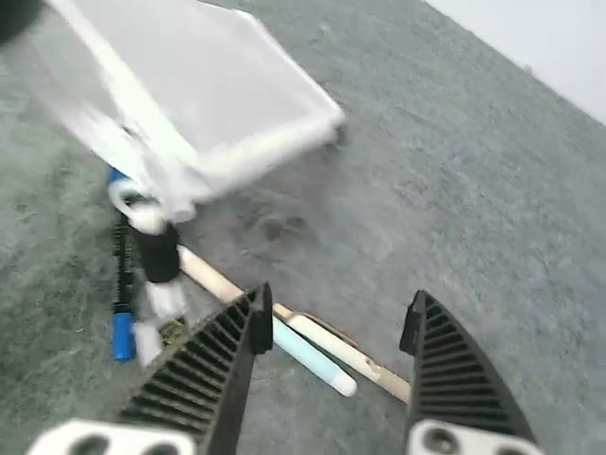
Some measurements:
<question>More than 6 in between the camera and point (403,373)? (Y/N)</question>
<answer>Y</answer>
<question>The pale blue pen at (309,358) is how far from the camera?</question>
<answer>10.2 in</answer>
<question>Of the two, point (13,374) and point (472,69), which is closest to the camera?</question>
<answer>point (13,374)</answer>
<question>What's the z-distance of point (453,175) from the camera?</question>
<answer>13.7 in</answer>
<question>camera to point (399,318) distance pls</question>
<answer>11.2 in</answer>
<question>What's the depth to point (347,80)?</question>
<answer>15.3 in</answer>
